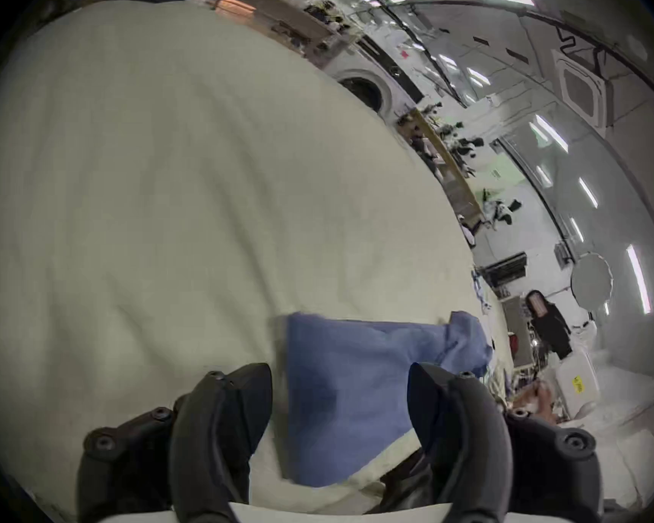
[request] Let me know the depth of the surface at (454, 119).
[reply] 492.8 centimetres
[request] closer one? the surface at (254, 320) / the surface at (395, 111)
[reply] The surface at (254, 320)
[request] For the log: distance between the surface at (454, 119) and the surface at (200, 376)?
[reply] 765.7 centimetres
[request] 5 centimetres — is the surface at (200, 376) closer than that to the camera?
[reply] No
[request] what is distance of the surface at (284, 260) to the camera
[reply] 17.5 centimetres
